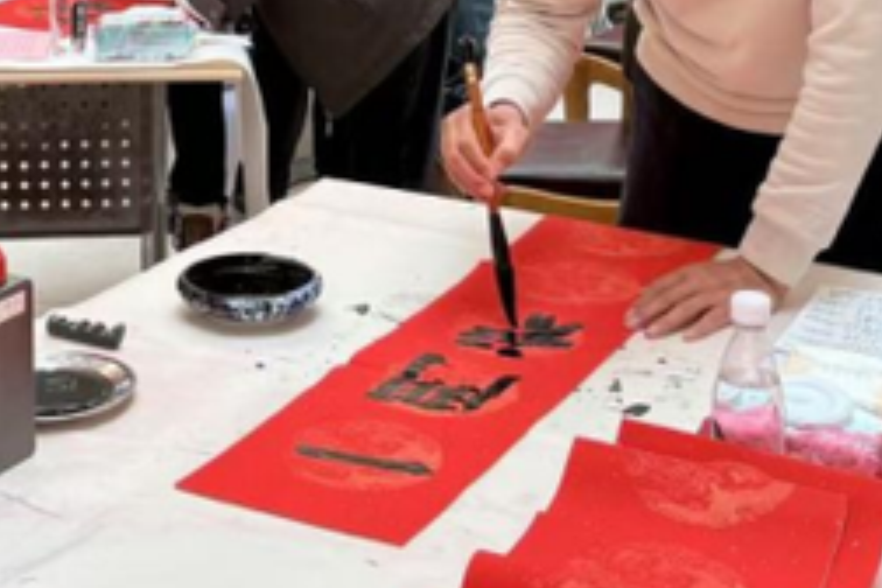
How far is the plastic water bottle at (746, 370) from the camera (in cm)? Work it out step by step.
Endpoints: (746, 289), (746, 446)
Physical size ≈ 14.2 cm
Size in pixels = 446 - 289 = 157 px
Focal length ≈ 2050 px
Distance from the camera = focal length · physical size / size in pixels = 2050 · 14.2 / 157 = 185.4 cm
